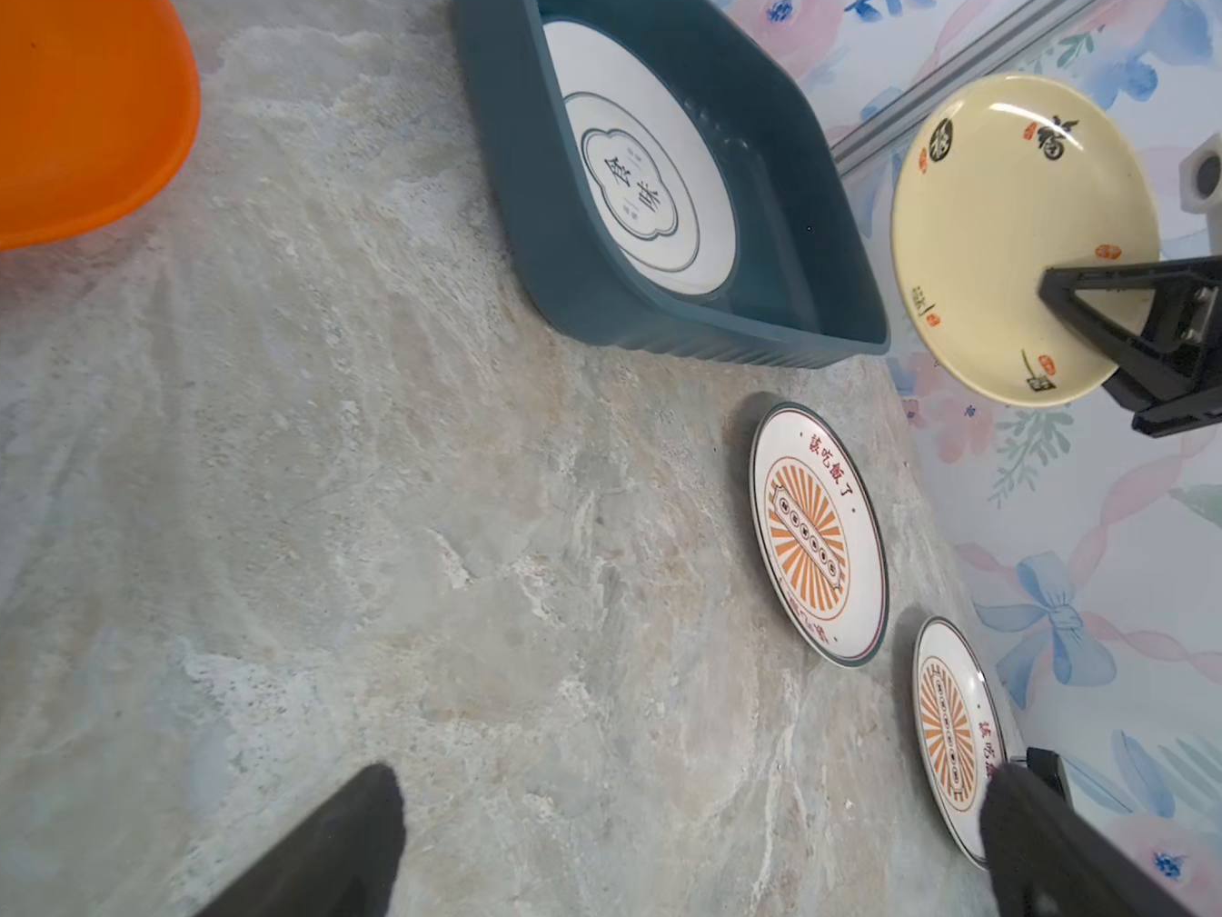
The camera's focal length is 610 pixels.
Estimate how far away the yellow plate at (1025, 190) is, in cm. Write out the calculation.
Physical span ≈ 15.1 cm
Edges: (964, 383), (1077, 92)
Span in the image = √((1077 − 964)² + (383 − 92)²) = 312 px
Distance from the camera = focal length × physical span ÷ span in the image = 610 × 15.1 ÷ 312 = 29.5 cm
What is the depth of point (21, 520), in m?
0.154
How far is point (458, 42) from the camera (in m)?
0.329
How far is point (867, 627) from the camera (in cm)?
45.3
